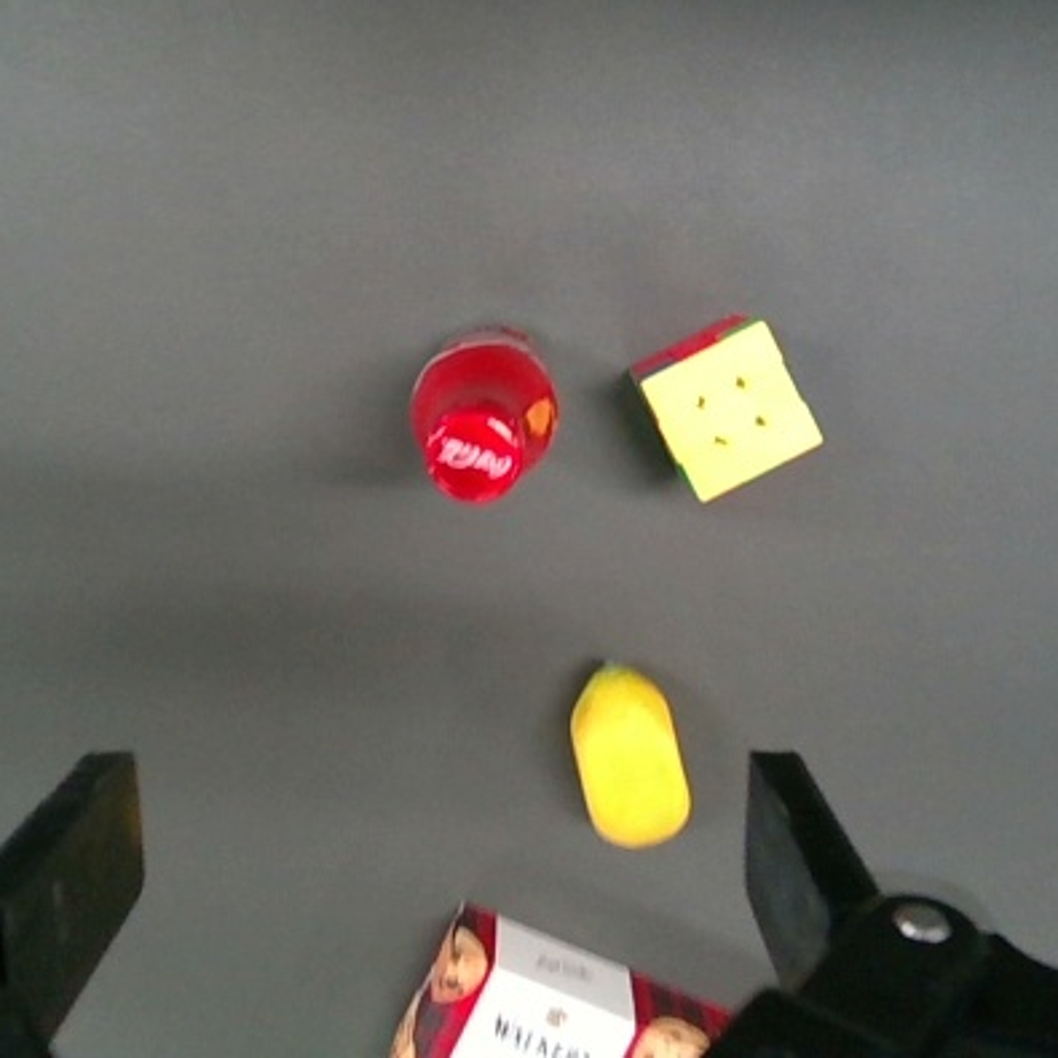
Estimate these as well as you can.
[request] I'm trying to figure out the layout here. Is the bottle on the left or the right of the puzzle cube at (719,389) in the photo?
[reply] left
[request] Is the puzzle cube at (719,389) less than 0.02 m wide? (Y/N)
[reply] N
